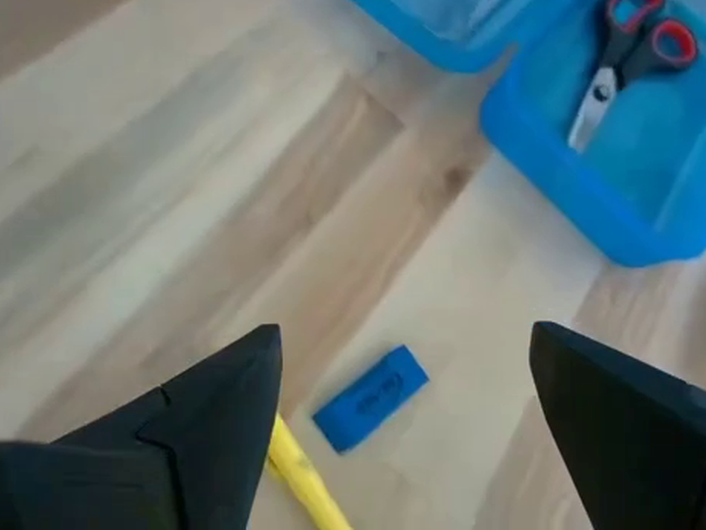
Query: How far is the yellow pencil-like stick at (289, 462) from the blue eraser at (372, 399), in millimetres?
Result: ~41 millimetres
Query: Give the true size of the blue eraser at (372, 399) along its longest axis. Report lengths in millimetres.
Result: ~49 millimetres
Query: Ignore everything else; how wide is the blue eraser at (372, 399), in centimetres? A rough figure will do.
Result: ~2 centimetres
